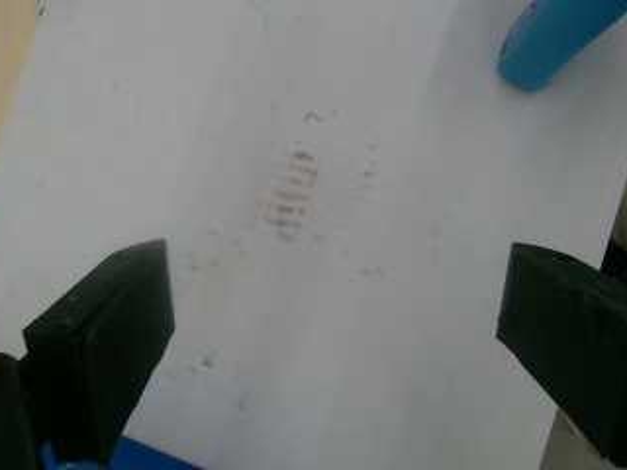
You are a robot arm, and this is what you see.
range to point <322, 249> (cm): 33.8
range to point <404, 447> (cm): 32.3
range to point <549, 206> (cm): 33.0
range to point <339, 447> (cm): 32.6
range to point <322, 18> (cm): 35.2
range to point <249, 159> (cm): 34.8
